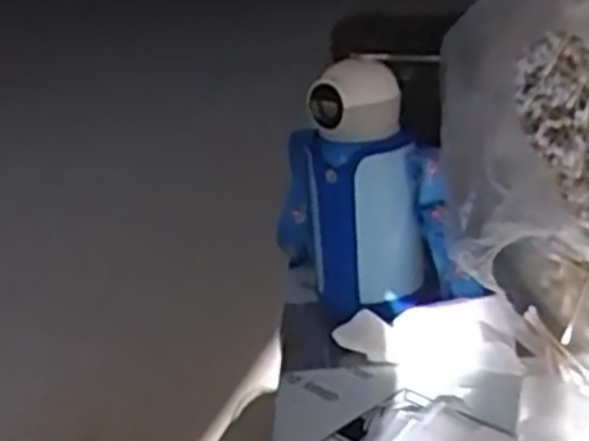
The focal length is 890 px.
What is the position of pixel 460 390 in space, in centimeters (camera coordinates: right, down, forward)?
(11.8, 12.1, 63.0)

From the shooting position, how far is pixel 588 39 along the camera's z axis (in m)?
0.63

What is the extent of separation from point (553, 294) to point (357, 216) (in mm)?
167

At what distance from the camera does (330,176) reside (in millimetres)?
711

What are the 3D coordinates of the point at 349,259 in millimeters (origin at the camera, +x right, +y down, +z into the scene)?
(46, 32, 737)

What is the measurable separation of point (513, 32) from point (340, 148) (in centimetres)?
16.0

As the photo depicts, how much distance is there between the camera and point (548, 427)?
0.56 metres

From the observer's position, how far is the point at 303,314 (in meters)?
0.78

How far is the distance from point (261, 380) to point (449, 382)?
0.86 metres

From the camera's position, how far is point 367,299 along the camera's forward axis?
0.75 meters

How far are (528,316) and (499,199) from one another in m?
0.10

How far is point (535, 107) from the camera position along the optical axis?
700 mm

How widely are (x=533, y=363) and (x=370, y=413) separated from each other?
0.405 feet

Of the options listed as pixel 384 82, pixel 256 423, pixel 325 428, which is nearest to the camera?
pixel 325 428

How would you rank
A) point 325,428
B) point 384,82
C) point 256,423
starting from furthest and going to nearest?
1. point 256,423
2. point 384,82
3. point 325,428

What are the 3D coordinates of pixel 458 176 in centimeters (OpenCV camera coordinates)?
(12.7, -3.4, 68.9)

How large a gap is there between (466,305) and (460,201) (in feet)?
0.26

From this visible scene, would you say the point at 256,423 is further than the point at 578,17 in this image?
Yes

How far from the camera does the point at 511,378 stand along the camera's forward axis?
63.6cm

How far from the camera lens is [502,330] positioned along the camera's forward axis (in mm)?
648

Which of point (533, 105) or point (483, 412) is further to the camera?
point (533, 105)

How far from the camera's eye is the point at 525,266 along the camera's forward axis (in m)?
0.69

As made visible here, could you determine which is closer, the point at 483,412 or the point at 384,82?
the point at 483,412
